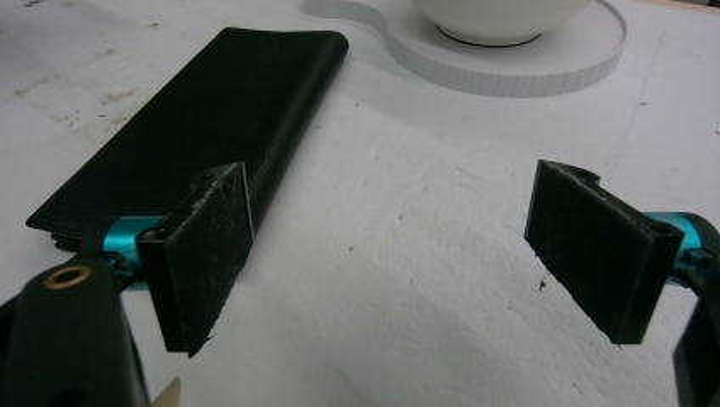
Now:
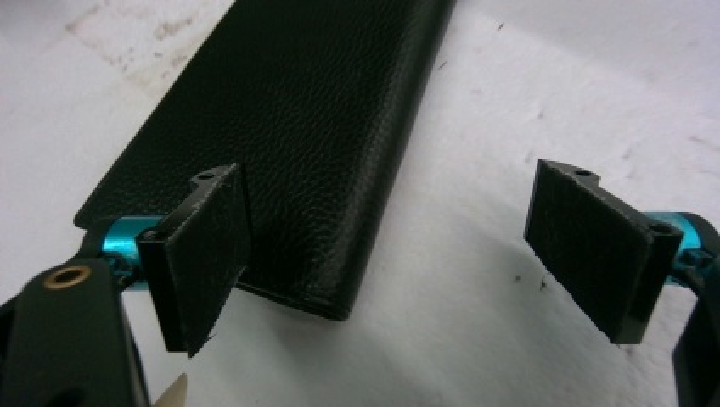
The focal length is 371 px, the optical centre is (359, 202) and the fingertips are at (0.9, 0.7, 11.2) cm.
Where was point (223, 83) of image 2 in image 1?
[157, 133]
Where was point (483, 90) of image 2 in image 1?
[341, 142]
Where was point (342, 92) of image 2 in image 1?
[243, 138]
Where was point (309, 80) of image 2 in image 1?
[221, 131]
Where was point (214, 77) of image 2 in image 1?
[150, 128]
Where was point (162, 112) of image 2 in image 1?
[107, 150]
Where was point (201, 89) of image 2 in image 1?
[139, 136]
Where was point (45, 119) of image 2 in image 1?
out of view
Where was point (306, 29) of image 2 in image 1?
[222, 100]
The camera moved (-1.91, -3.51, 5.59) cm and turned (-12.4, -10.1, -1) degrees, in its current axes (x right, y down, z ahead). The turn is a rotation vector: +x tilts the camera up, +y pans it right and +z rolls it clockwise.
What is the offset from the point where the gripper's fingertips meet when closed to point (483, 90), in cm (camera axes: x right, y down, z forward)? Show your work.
Same point in image 1: (341, 142)
Lens distortion: small
Corrected for the turn = (341, 142) rotated by (12.4, 10.1, 1) degrees = (410, 54)
Shift in x = 410 − 483 = -73 px
Pixels from centre = 410 − 359 = 51 px
Depth = (focal length × move right − pixels from centre × move ahead) ÷ shift = (371 × (-1.91) − 51 × 5.59) ÷ (-73) = (-708.61 − 285.09) ÷ (-73) = -993.7 ÷ (-73) = 13.6 cm
Right of the camera = (x − centre x) × depth ÷ focal length = (483 − 359) × 13.6 ÷ 371 = 4.5 cm
Down from the camera = (y − centre y) × depth ÷ focal length = (90 − 202) × 13.6 ÷ 371 = -4.1 cm
Offset = (right, down, depth) − fingertips = (4.5, -4.1, 13.6) − (0.9, 0.7, 11.2) = (3.6, -4.8, 2.4) cm
Would the fingertips close on that exact spot? no
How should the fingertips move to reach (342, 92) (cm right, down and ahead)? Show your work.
Same point in image 1: (243, 138)
Lens distortion: small
Corrected for the turn = (243, 138) rotated by (12.4, 10.1, 1) degrees = (309, 53)
Shift in y = 53 − 92 = -39 px
Pixels from centre = 53 − 202 = -149 px
Depth = (focal length × move down − pixels from centre × move ahead) ÷ shift = (371 × (-3.51) − (-149) × 5.59) ÷ (-39) = (-1302.21 − (-832.91)) ÷ (-39) = -469.3 ÷ (-39) = 12.0 cm
Right of the camera = (x − centre x) × depth ÷ focal length = (342 − 359) × 12.0 ÷ 371 = -0.5 cm
Down from the camera = (y − centre y) × depth ÷ focal length = (92 − 202) × 12.0 ÷ 371 = -3.6 cm
Offset = (right, down, depth) − fingertips = (-0.5, -3.6, 12.0) − (0.9, 0.7, 11.2) = (-1.4, -4.3, 0.8) cm
Would the fingertips close on that exact spot? no
